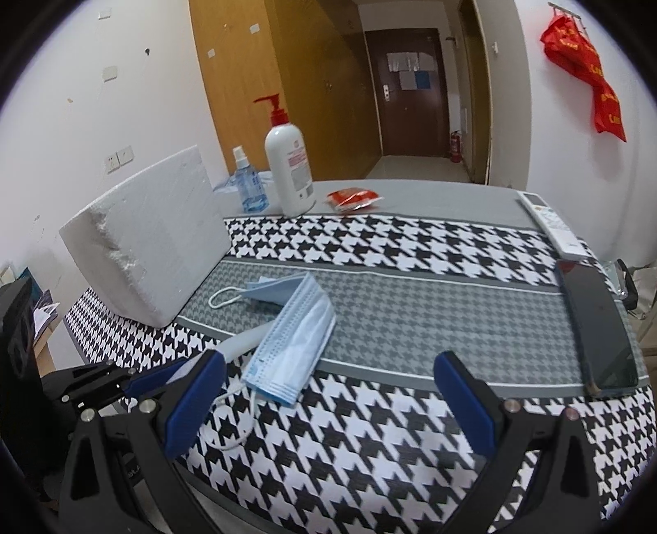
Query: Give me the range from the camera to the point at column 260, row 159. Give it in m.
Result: Relative to the camera, the point at column 260, row 159 sits at a depth of 1.45 m.
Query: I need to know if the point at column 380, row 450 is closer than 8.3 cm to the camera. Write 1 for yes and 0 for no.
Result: 0
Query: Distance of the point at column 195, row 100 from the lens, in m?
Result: From the viewpoint of this photo, the point at column 195, row 100 is 1.14 m away.
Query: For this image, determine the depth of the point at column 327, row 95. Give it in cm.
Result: Measured from the camera, the point at column 327, row 95 is 157 cm away.
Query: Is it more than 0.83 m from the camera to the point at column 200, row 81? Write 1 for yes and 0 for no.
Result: 1
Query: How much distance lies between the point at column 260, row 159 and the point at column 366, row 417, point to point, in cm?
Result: The estimated distance from the point at column 366, row 417 to the point at column 260, row 159 is 163 cm.
